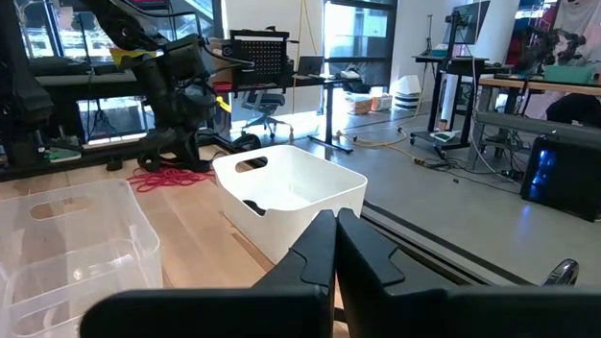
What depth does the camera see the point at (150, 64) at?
approx. 0.52 meters
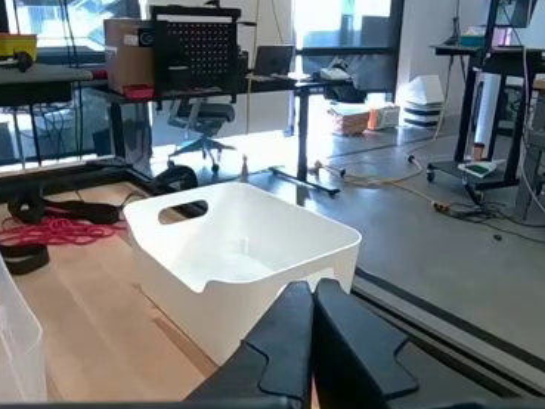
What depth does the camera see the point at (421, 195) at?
approx. 3.49 meters
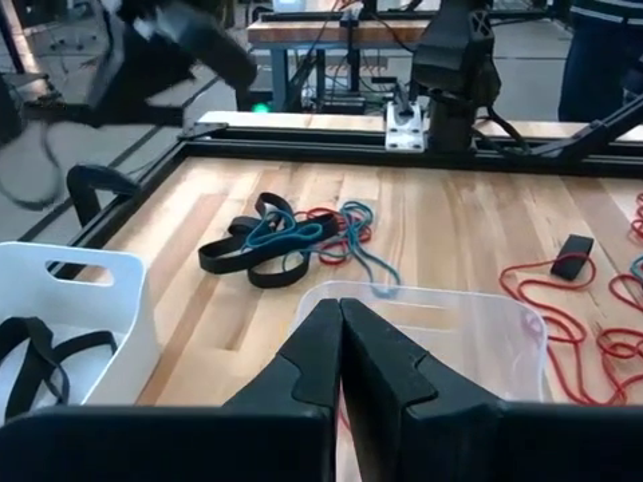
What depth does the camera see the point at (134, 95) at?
approx. 0.29 meters
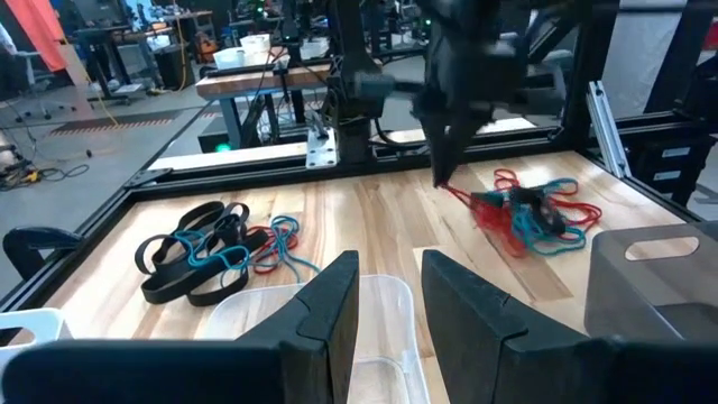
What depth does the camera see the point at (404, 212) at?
approx. 0.49 meters
